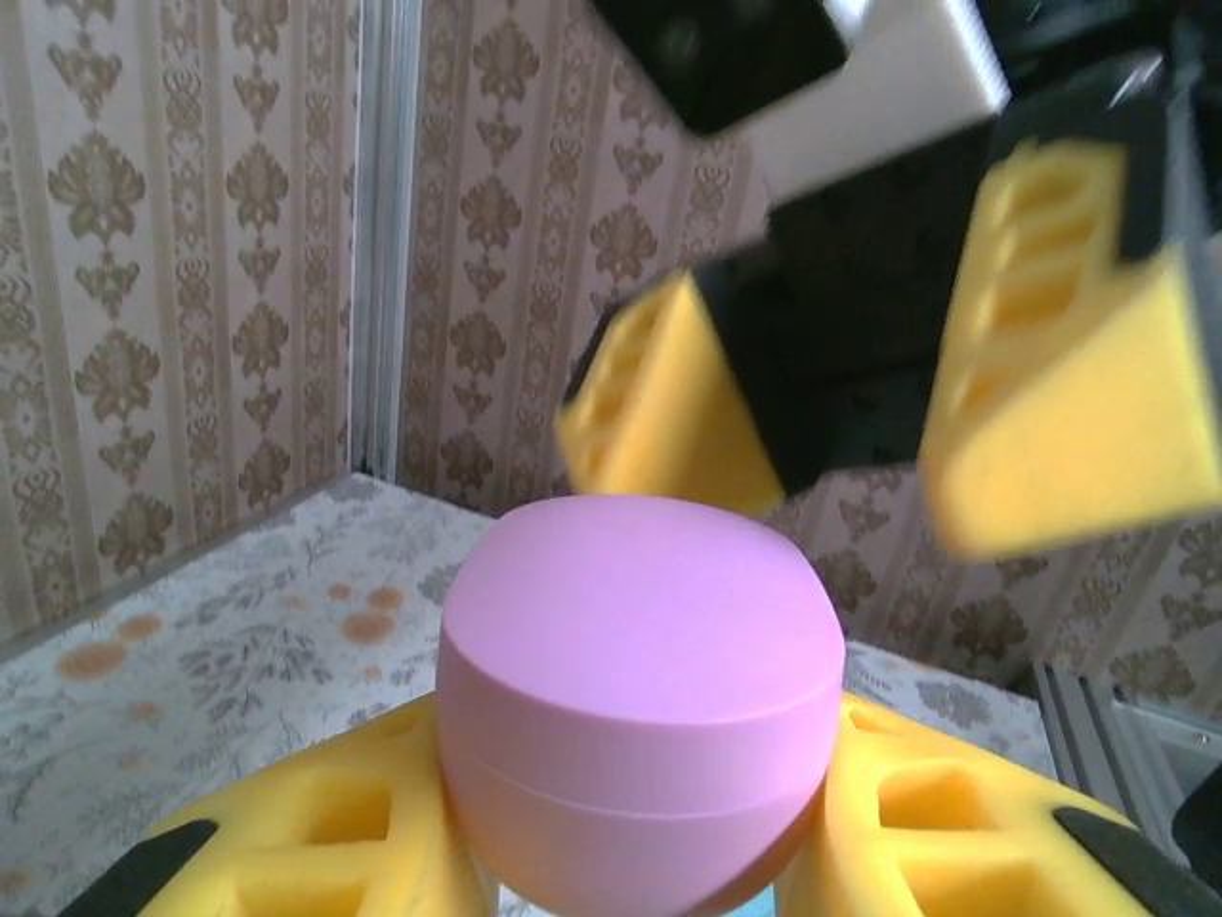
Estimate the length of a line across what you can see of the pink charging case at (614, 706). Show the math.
True span: about 3.6 cm
Opposite edges: (438, 706), (837, 706)
Apparent span = 837 - 438 = 399 px
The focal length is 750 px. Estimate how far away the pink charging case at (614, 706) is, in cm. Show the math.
Depth = focal length * true span / apparent span = 750 * 3.6 / 399 = 6.8 cm
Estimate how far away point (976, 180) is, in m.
0.139
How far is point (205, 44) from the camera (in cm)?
54.5
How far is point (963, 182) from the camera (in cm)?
14.0
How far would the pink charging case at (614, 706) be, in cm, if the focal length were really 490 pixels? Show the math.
Depth = focal length * true span / apparent span = 490 * 3.6 / 399 = 4.4 cm
